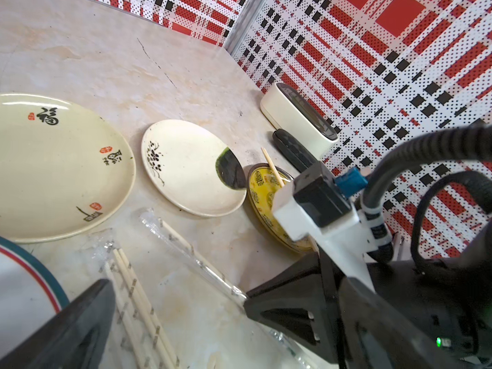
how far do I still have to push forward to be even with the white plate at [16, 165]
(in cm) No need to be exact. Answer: 11
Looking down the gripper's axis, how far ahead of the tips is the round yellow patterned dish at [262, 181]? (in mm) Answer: 269
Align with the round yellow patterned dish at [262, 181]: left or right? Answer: right
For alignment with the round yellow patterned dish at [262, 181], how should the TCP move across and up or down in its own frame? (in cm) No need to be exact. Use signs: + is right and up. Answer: [6, -12]
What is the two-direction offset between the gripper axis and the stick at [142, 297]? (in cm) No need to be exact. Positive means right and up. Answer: [-7, -9]
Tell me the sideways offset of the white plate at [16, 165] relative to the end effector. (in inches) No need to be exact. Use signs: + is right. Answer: -7
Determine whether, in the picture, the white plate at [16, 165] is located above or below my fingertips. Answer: above
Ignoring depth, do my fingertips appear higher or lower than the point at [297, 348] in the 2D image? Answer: higher
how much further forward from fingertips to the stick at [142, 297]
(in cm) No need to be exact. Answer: 6
